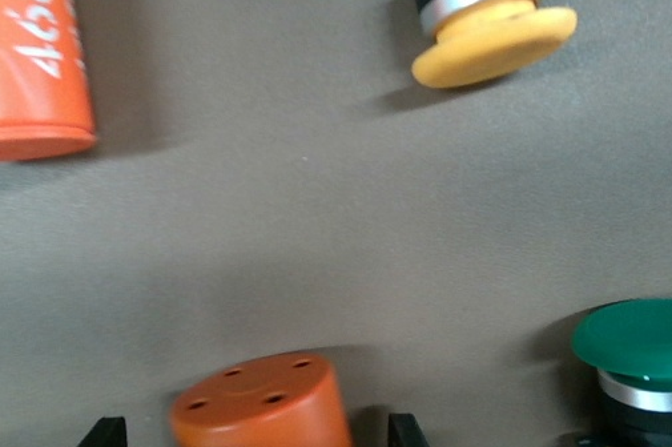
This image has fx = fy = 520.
If the image were rotated by 180 degrees, would the green-capped button seen at (650, 339) lie to the left or right of the orange cylinder seen at (262, 431)?

left

Interpolating halfway from the green-capped button seen at (650, 339) toward the orange cylinder seen at (262, 431), is the new point to the right or left of where you started?

left

